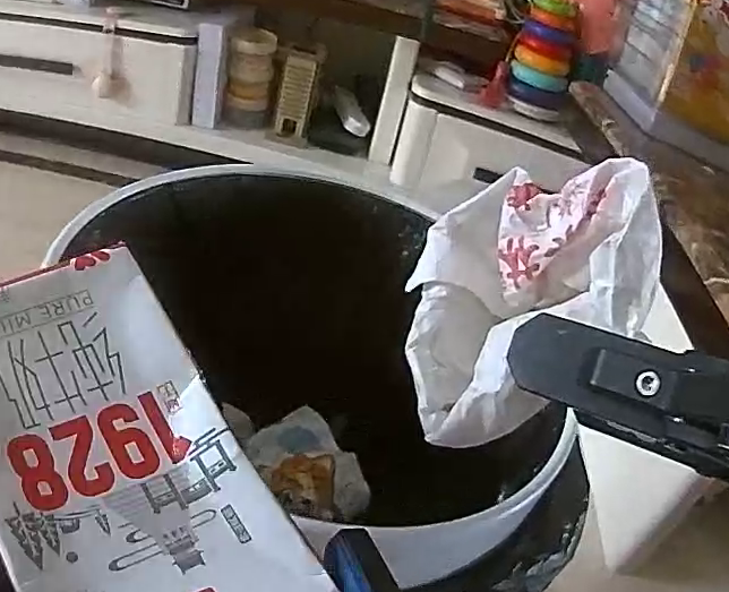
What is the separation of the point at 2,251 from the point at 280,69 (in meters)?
0.639

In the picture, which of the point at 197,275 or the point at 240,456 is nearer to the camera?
the point at 240,456

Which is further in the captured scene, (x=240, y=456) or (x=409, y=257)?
(x=409, y=257)

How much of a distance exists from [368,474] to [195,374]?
239 mm

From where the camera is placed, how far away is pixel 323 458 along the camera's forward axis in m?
0.313

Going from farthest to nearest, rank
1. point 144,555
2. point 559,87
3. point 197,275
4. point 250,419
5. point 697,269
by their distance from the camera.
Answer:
point 559,87 > point 697,269 > point 250,419 > point 197,275 > point 144,555

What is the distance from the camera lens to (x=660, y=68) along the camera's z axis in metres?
0.829

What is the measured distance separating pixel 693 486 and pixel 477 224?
0.582 meters

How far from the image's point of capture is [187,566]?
0.099 metres

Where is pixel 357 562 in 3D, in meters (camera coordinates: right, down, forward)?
(0.000, 0.039, 0.100)

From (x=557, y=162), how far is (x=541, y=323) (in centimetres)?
119.0

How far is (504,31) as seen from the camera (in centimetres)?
123.9

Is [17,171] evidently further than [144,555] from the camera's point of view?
Yes

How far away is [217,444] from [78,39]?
1.326 meters

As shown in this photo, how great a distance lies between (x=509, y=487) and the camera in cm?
25.4

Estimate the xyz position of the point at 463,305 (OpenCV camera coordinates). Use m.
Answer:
(0.026, 0.002, 0.180)

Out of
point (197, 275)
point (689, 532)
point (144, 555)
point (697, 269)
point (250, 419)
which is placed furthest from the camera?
point (689, 532)

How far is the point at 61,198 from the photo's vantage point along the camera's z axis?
123.2 centimetres

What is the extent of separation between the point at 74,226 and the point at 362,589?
200mm

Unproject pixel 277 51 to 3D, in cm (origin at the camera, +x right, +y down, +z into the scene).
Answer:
(-14.9, -47.9, 131.2)

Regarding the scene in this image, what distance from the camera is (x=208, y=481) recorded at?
0.110m

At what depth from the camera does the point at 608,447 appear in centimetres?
80.3

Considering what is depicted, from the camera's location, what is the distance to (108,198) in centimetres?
26.7
